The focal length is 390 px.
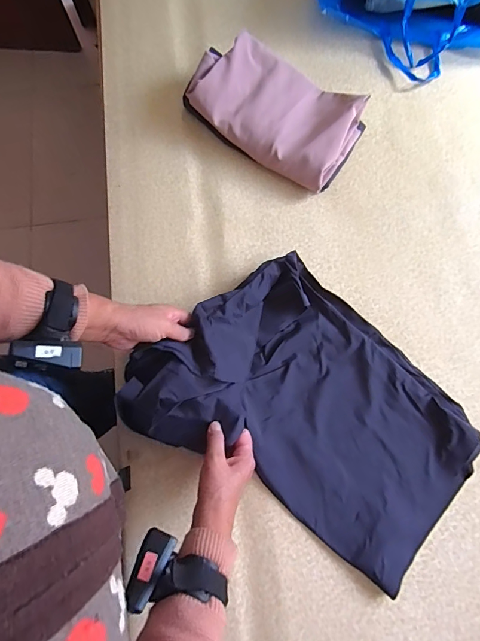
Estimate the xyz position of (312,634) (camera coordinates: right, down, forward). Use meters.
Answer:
(0.097, 0.409, 0.535)

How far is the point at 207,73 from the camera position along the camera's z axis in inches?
25.18

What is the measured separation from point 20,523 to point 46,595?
34 mm

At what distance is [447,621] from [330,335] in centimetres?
41.2

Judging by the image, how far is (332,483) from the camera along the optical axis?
0.576 m

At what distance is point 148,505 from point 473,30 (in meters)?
1.104

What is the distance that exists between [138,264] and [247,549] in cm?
45.4

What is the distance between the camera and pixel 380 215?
68.1 centimetres

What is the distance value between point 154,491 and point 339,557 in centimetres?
27.4

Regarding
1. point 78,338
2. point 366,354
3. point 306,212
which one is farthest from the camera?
point 306,212

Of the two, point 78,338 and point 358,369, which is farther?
point 358,369

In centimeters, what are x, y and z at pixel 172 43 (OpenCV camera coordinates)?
(-13.5, -55.7, 74.5)

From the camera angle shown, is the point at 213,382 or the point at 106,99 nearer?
the point at 213,382

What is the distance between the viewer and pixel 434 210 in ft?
2.243

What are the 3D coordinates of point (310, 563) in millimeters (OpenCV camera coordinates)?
(98, 332, 555)

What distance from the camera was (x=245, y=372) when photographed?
570 millimetres

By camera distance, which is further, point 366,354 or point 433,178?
point 433,178

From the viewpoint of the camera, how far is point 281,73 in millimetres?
665

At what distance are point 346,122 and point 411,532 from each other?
0.640 metres

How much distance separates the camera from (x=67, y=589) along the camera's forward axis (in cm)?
19.9

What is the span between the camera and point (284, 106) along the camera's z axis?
65.5 cm

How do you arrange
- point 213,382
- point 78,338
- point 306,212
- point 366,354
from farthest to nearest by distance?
1. point 306,212
2. point 366,354
3. point 213,382
4. point 78,338

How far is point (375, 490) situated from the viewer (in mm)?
575
